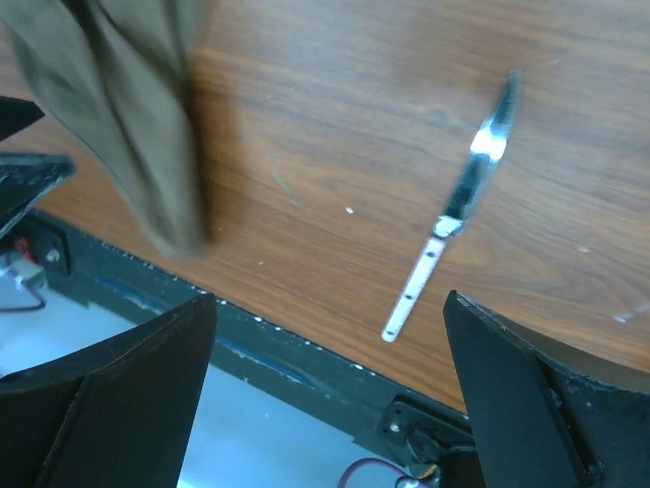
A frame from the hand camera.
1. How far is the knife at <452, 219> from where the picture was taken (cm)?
28.6 cm
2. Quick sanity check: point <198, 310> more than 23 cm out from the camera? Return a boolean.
false
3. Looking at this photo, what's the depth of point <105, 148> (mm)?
337 mm
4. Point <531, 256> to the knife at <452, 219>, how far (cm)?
6.2 cm
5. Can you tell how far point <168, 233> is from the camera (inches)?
14.6 in
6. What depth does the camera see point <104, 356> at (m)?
0.086 m
